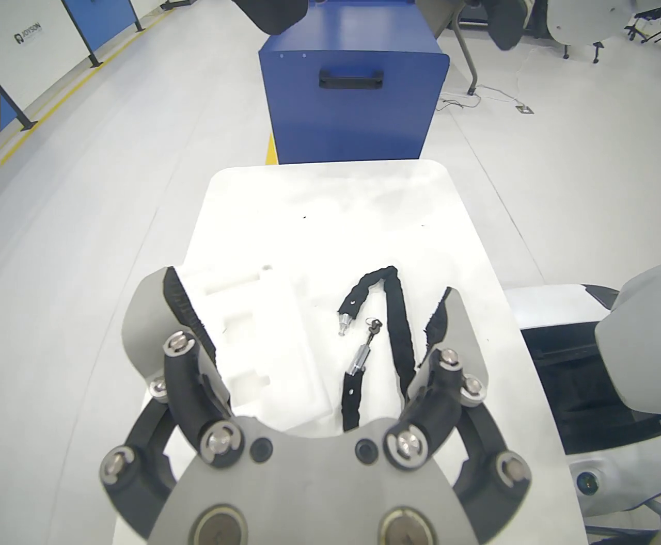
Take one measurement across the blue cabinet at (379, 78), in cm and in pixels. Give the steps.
Physical size ≈ 41.0 cm
Opposite edges: (263, 83), (446, 76)
Size in the image = √((446 - 263)² + (83 - 76)²) = 183 px
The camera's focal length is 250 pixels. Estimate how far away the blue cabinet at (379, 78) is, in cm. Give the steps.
Distance = focal length × physical size / size in the image = 250 × 41.0 / 183 = 56.0 cm
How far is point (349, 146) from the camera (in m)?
0.655
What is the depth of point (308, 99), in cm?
57.4
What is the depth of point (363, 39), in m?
0.532
